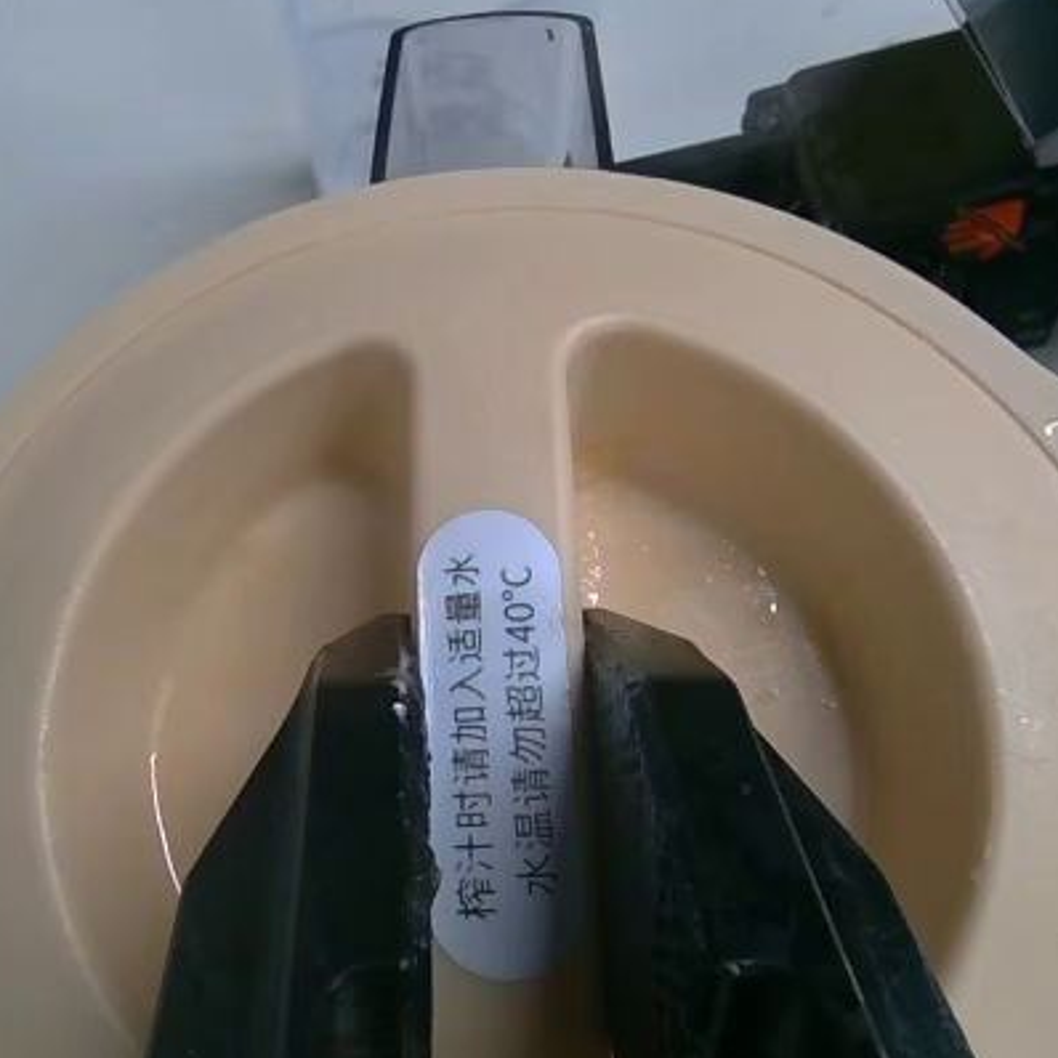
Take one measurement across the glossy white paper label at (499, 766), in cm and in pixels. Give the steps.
Physical size: about 4.1 cm
Endpoints: (487, 510), (509, 978)
Size in the image = sqrt((509 - 487)^2 + (978 - 510)^2) = 469 px
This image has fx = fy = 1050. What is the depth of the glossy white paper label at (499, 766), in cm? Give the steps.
Distance = focal length * physical size / size in the image = 1050 * 4.1 / 469 = 9.2 cm
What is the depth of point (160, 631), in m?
0.115
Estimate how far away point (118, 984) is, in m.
0.093
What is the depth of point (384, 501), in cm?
11.9
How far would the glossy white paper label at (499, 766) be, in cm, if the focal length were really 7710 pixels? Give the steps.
Distance = focal length * physical size / size in the image = 7710 * 4.1 / 469 = 67.4 cm
